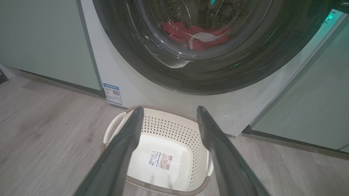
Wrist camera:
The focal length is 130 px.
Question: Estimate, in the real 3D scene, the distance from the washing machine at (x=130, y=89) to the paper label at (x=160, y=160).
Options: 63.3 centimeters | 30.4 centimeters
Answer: 30.4 centimeters

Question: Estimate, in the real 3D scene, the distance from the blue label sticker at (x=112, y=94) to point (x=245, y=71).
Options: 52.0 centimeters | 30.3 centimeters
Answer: 52.0 centimeters

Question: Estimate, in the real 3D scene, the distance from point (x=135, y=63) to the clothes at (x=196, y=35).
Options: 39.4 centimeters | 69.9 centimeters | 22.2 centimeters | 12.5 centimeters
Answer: 22.2 centimeters

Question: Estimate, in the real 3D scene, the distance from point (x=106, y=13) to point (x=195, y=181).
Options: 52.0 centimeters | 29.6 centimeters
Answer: 52.0 centimeters

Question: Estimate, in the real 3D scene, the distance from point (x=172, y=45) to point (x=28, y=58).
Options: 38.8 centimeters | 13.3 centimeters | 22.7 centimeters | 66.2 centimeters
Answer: 66.2 centimeters

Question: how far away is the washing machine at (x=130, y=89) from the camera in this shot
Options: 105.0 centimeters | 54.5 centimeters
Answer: 54.5 centimeters

